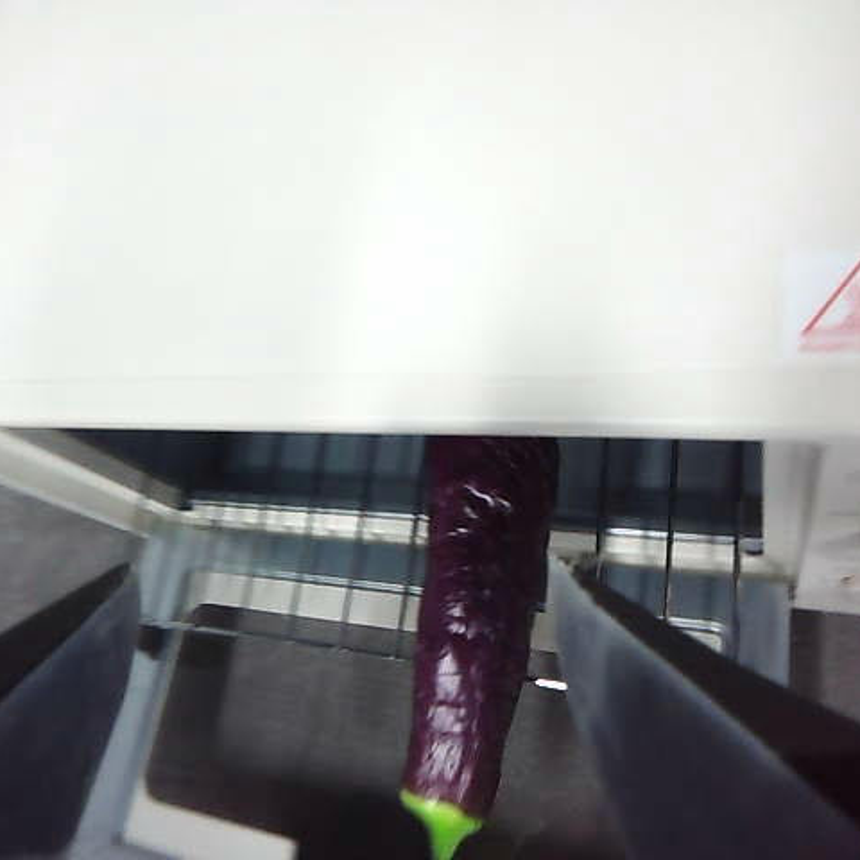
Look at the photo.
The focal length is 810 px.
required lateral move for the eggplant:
Right
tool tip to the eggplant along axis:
10.1 centimetres
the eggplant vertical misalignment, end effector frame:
Down: 6.7 centimetres
